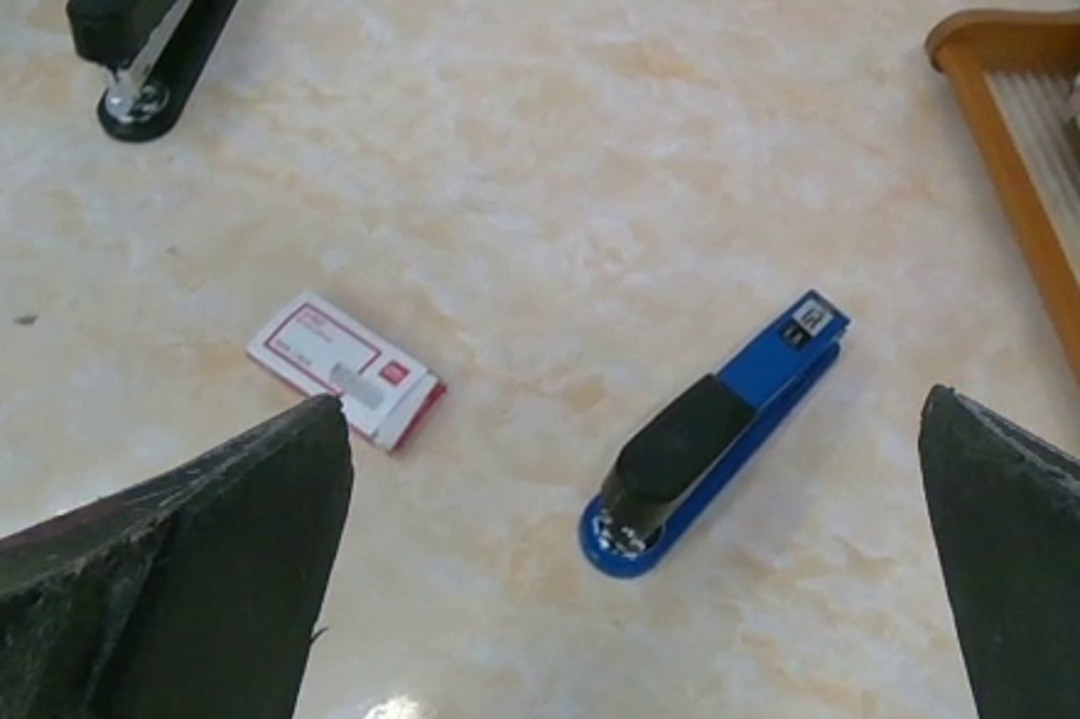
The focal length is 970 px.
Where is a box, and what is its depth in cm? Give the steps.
Position in the image: (310, 342)
Opposite edges: (274, 316), (419, 418)
Apparent size = √((419 - 274)² + (418 - 316)²) = 177 px
Physical size ≈ 7.9 cm
Depth = focal length · physical size / apparent size = 970 · 7.9 / 177 = 43.3 cm
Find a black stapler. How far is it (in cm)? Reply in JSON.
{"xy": [148, 15], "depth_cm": 44.2}
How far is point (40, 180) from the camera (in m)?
0.45
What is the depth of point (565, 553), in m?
0.39
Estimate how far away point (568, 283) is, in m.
0.46
